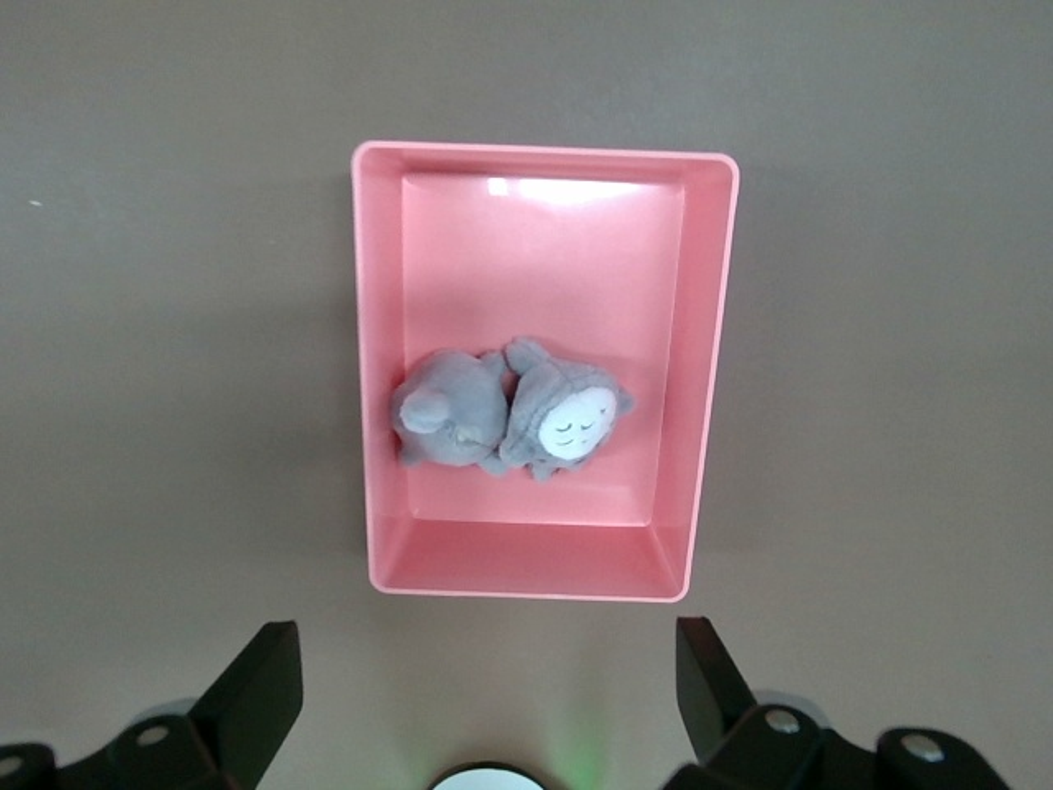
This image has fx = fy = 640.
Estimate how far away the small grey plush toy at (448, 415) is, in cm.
49.7
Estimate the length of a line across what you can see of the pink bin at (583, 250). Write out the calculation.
Actual size ≈ 24.3 cm
Edge pixels: (361, 366), (713, 379)
Apparent size = √((713 - 361)² + (379 - 366)²) = 352 px
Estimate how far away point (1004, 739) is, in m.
0.64
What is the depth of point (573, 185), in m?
0.49
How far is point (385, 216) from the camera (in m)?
0.46
